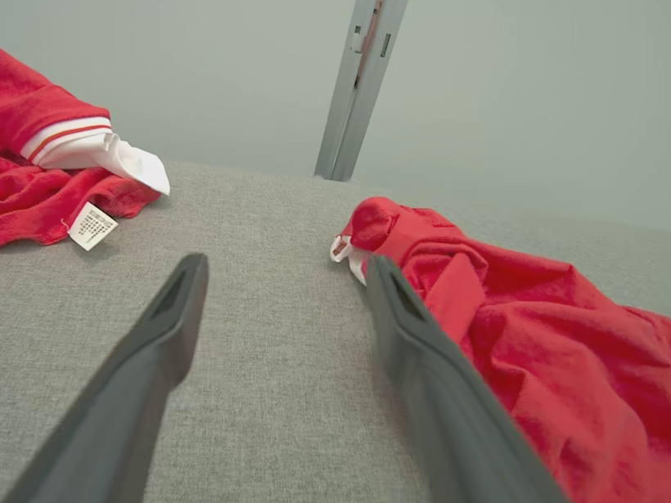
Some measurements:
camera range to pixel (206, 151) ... 28 in
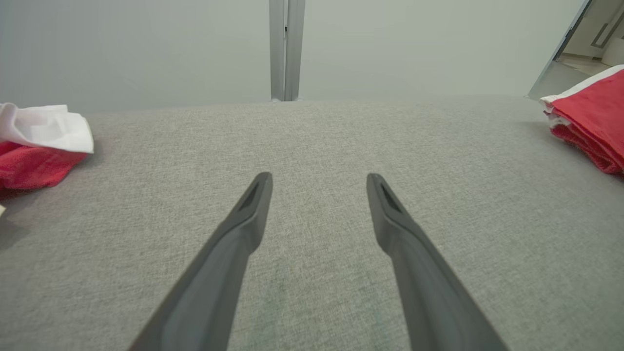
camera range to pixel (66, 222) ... 6 in
